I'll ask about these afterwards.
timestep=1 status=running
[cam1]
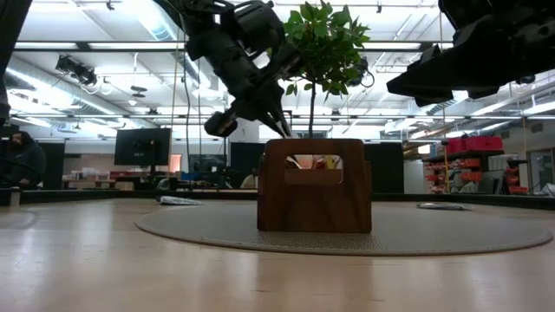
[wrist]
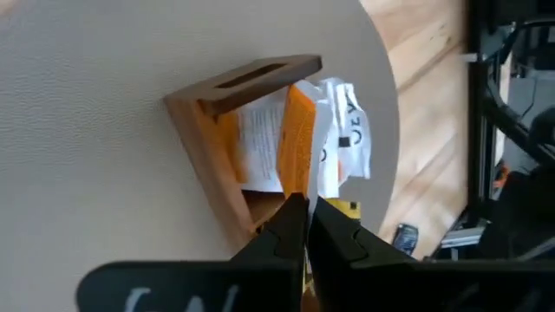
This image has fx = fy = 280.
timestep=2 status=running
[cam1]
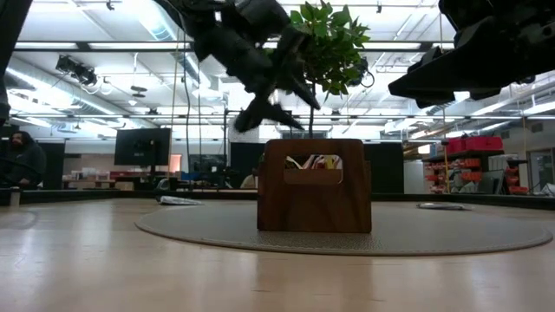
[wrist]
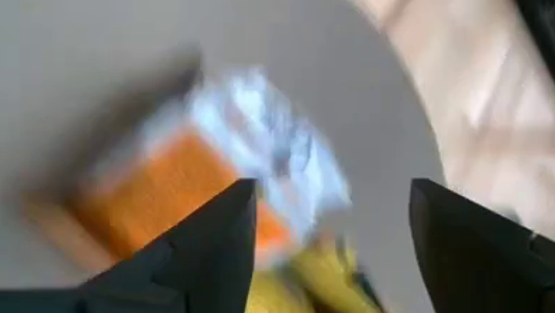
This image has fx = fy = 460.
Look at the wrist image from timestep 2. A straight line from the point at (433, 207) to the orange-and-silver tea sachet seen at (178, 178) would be 0.089 m long.
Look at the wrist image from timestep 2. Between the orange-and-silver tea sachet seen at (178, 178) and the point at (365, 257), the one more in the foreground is the orange-and-silver tea sachet seen at (178, 178).
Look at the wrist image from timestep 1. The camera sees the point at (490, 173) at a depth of 0.533 m.
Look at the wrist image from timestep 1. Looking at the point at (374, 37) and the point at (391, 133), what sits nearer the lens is the point at (374, 37).
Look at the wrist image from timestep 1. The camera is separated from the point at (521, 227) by 0.191 m.
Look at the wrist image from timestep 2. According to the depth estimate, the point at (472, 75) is 0.391 m from the camera.
